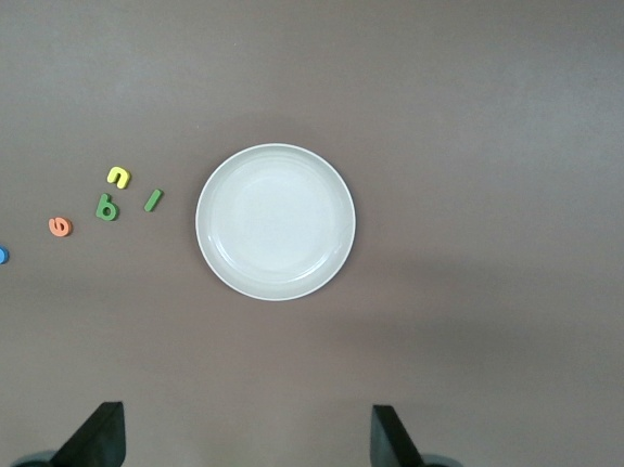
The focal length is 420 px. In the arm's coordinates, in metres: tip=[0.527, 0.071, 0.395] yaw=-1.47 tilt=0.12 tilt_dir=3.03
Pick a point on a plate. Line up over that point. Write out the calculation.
Plate: pixel (275, 219)
Spot straight below the gripper: (275, 236)
Offset right in the image ≈ -0.001 m
Offset up in the image ≈ 0.022 m
Image right, in the arm's axes = (cos(yaw), sin(yaw)) = (cos(-1.47), sin(-1.47)) = (0.101, -0.995)
Image up, in the arm's axes = (-sin(yaw), cos(yaw)) = (0.995, 0.101)
Move = offset right × image right + offset up × image up = -0.001 × (0.101, -0.995) + 0.022 × (0.995, 0.101) = (0.022, 0.003) m
Target = tip + move = (0.527, 0.071) + (0.022, 0.003) = (0.549, 0.074) m
Distance to move = √(0.022² + 0.003²) = 0.022 m
Lined up before moving (within 0.02 m)? 0.022 ≥ 0.02, so no
